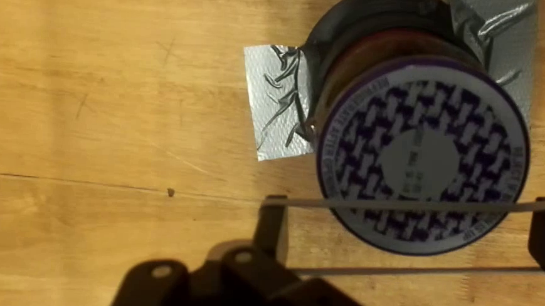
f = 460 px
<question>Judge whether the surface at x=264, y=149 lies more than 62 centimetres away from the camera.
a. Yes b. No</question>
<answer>b. No</answer>
